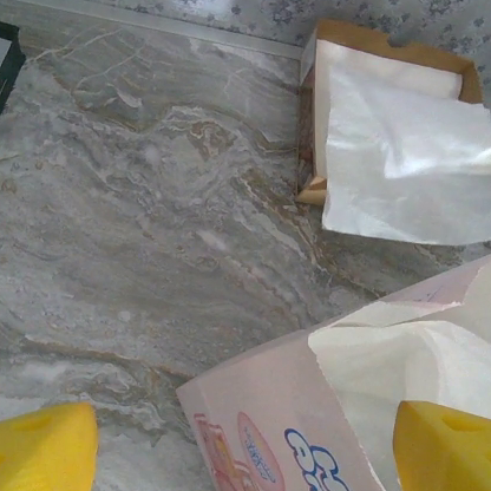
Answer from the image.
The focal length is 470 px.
### Is the white napkin at [408, 158]'s pixel x-coordinate greater than half the image width?
yes

### To centre the white napkin at [408, 158] in a zoomed-in view, which direction should the view window pan, right or left?
right

